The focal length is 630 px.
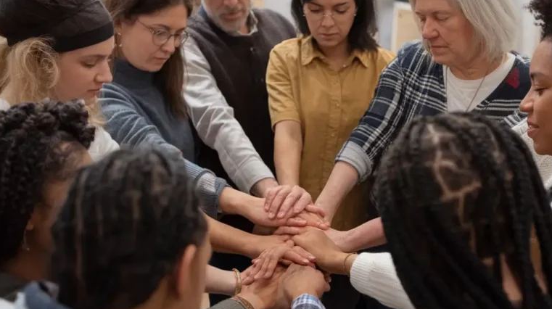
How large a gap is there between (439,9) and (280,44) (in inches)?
22.4

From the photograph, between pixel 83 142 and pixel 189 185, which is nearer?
pixel 189 185

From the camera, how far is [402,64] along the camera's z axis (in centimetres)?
188

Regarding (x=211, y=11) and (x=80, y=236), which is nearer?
(x=80, y=236)

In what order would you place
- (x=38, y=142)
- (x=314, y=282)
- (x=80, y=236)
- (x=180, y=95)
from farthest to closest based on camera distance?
(x=180, y=95), (x=314, y=282), (x=38, y=142), (x=80, y=236)

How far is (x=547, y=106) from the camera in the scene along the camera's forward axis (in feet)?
4.18

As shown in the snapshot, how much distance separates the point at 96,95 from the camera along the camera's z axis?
1613 mm

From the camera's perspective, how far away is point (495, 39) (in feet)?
5.53

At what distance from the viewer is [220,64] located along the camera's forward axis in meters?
2.01

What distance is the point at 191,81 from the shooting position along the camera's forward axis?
6.52 ft

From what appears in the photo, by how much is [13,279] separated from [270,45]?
132cm

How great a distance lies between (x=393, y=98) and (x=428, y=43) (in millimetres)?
191

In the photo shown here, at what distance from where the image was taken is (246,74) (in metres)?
2.08

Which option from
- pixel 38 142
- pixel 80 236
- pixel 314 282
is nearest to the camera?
pixel 80 236

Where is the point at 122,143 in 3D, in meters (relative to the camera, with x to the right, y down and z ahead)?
(-0.41, -0.03, 1.69)

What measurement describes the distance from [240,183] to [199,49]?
17.7 inches

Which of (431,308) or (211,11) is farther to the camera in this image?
(211,11)

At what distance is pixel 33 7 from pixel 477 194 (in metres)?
1.10

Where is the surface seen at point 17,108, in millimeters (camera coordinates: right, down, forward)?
(-442, -79, 1095)

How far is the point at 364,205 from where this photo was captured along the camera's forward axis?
2.03 m

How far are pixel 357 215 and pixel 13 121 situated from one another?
1.21m

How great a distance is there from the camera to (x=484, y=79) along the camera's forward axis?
1.73 metres

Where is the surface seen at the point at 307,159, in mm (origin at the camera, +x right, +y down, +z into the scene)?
(103, 17, 2011)
